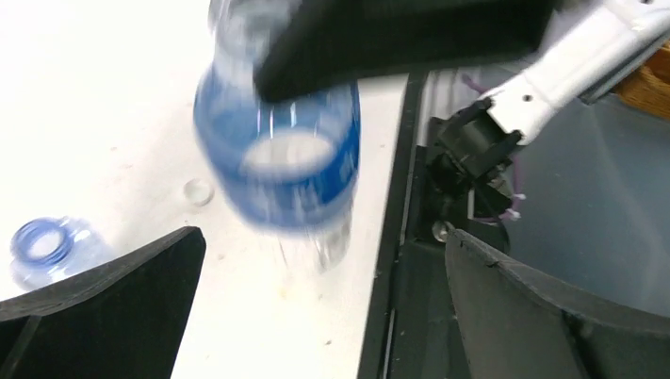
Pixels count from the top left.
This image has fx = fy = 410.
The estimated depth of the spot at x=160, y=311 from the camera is 11.4 cm.
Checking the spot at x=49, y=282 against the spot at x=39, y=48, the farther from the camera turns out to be the spot at x=39, y=48.
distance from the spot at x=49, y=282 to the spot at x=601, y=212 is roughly 68.7 cm
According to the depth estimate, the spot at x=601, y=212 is 61.2 cm from the camera.
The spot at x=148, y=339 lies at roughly 10.7 cm from the camera.
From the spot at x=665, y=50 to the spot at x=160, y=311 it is 92.4 cm.
